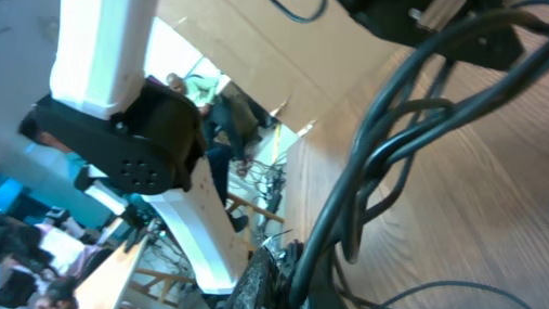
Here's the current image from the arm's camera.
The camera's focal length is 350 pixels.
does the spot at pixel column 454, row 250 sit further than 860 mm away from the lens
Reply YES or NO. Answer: NO
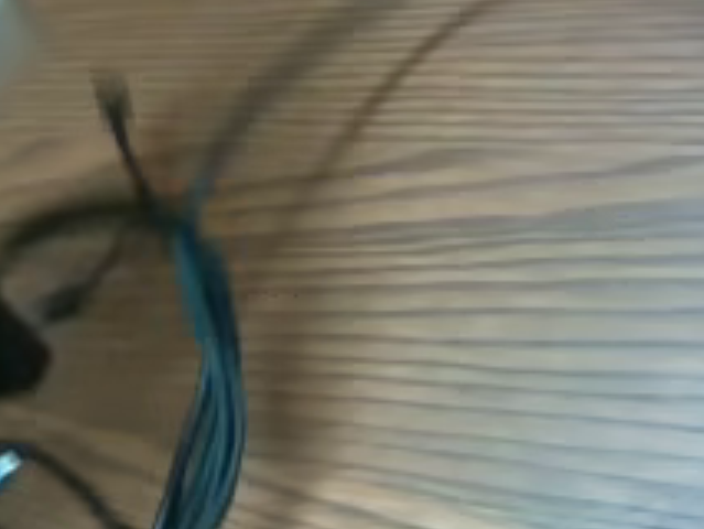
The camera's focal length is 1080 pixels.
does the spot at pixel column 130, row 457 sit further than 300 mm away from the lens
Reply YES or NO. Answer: YES
